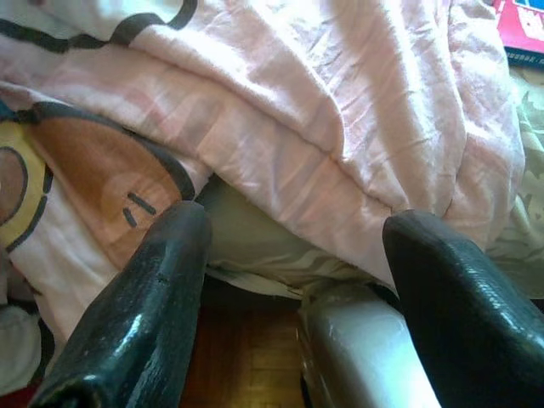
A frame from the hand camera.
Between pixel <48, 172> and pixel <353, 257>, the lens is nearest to pixel <48, 172>.
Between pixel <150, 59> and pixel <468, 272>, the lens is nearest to pixel <468, 272>.
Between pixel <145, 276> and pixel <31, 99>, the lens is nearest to pixel <145, 276>.
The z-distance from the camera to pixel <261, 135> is 21.7 centimetres.
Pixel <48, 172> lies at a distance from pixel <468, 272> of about 21.8 centimetres.
